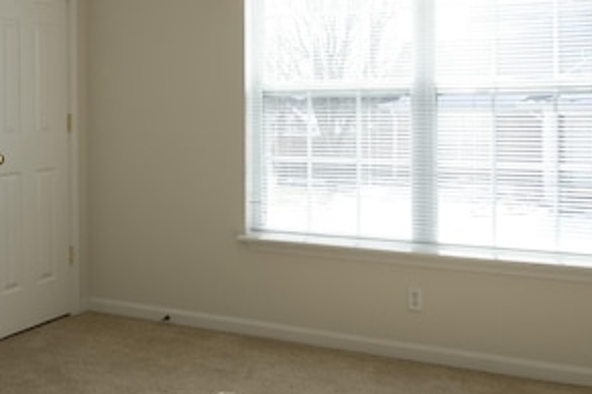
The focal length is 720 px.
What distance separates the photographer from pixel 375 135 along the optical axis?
3.59 meters

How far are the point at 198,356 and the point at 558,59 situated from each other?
7.14ft

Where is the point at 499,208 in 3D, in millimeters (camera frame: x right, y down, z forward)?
(929, 40, 3400)

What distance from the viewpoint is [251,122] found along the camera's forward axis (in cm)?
385

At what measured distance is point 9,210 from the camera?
378 centimetres

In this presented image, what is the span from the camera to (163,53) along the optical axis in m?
3.99

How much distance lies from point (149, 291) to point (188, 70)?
1297mm

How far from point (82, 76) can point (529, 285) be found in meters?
2.71

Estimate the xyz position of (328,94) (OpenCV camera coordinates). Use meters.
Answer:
(0.16, -0.53, 3.67)

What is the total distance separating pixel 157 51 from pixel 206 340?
1.60m

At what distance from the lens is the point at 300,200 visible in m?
3.81

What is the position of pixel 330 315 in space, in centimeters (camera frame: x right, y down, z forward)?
(17, 59, 375)

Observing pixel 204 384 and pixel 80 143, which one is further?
pixel 80 143

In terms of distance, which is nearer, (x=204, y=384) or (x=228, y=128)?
(x=204, y=384)

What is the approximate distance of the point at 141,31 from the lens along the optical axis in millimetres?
4031

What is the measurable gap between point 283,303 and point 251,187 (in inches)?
24.7

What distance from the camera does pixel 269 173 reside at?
12.7 feet

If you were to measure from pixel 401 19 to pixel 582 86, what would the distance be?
0.88 meters

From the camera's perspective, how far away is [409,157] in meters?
3.54

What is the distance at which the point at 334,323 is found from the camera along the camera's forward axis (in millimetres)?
3753
